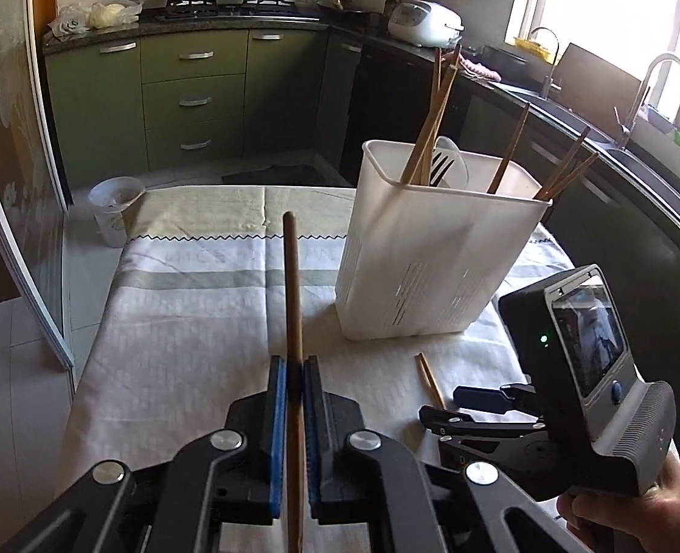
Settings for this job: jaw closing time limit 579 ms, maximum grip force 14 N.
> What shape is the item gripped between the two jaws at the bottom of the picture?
It is a long, thin, straight stick.
> What's the depth to the point at <441, 164> (cm)? Just the number.
26.5
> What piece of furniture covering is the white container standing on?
The white container is standing on a pale striped tablecloth.
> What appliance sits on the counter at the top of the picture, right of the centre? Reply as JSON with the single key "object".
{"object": "rice cooker"}
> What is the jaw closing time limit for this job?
579 ms
